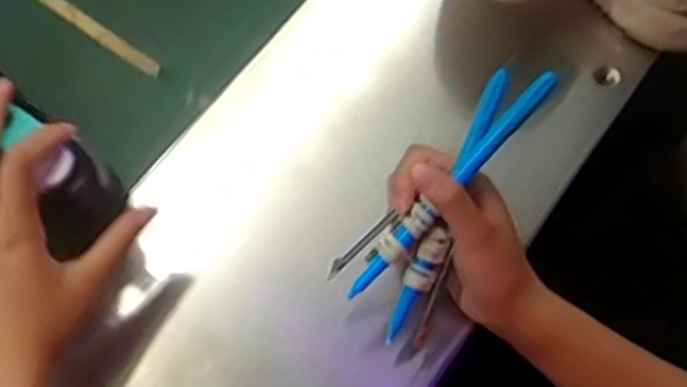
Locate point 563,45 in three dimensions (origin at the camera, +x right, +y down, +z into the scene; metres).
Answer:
(0.179, -0.121, 0.646)

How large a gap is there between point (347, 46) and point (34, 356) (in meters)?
0.315

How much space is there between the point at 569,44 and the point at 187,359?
39.4 centimetres

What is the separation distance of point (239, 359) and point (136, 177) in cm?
18.4

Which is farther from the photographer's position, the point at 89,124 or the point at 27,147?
the point at 89,124

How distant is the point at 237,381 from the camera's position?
0.471 metres

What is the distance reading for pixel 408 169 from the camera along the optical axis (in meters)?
0.444

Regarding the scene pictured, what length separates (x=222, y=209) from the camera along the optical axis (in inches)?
22.48

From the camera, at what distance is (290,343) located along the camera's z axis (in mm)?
489

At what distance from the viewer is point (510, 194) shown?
2.004ft

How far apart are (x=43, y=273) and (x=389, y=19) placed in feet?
1.050

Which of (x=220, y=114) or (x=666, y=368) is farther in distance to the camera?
(x=220, y=114)

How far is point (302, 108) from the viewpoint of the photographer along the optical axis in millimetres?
573

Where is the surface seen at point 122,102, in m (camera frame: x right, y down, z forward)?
(-0.170, -0.070, 0.590)

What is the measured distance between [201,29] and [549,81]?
0.279 m

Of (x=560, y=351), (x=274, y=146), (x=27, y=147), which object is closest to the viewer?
(x=27, y=147)

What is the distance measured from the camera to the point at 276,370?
47.9 cm

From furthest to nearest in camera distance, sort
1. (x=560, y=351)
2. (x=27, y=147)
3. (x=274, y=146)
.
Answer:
1. (x=274, y=146)
2. (x=560, y=351)
3. (x=27, y=147)

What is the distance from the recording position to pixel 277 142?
56.9 centimetres

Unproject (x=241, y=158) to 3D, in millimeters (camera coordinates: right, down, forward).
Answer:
(-76, -26, 572)

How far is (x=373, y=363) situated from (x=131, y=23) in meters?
0.317

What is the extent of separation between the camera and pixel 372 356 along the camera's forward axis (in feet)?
1.640

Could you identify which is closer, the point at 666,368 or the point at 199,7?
the point at 666,368
